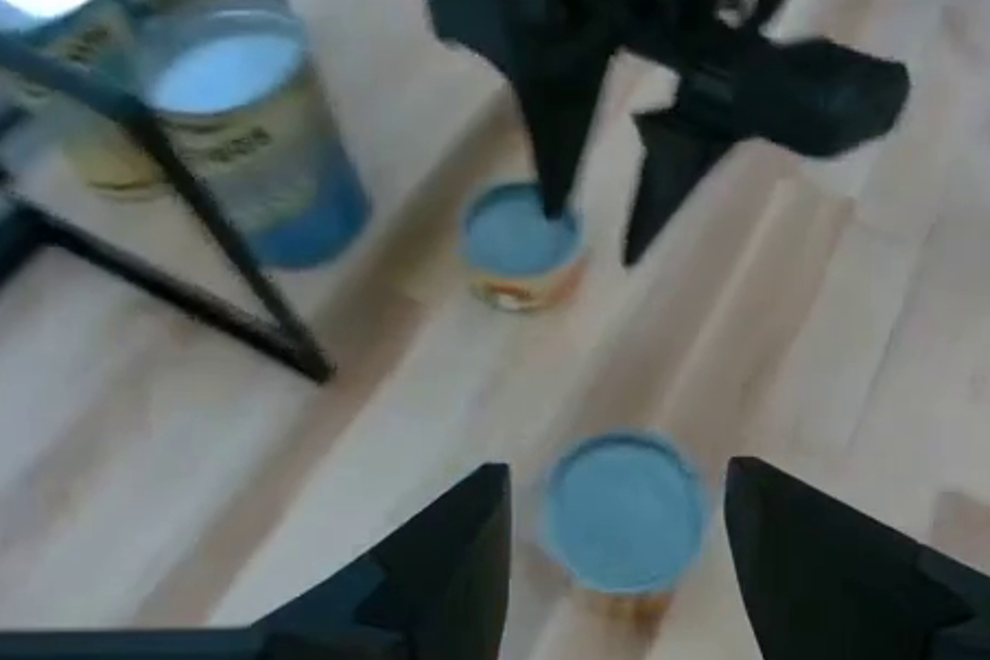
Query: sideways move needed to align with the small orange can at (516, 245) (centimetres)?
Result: left by 2.9 cm
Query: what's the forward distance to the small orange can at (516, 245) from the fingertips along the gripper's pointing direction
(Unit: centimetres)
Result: 27.2 cm
